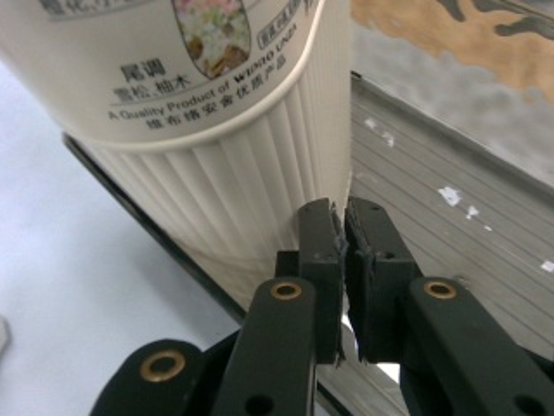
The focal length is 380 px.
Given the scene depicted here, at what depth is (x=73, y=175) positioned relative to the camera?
0.22 metres

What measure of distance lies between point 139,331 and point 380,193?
0.429 feet

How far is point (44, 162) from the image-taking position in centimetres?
23.1

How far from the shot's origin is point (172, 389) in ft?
0.18

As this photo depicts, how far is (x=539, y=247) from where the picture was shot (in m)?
0.16

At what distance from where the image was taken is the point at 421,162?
0.20 metres

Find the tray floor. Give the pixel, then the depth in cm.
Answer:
(478,234), 17.0 cm

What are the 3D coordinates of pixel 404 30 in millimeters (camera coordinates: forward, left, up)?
(184, -64, 89)

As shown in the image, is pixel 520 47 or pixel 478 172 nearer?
pixel 520 47

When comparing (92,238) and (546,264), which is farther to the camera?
(92,238)

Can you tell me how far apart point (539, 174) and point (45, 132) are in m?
0.28

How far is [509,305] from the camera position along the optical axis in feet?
0.50

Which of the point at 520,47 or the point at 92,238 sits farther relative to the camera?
the point at 92,238

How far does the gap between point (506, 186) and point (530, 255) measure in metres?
0.04

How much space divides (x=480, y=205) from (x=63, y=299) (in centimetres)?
20.6

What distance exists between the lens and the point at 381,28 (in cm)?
19.5

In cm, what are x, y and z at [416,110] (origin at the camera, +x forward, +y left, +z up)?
(21.1, -8.1, 5.6)

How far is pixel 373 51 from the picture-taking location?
0.689ft
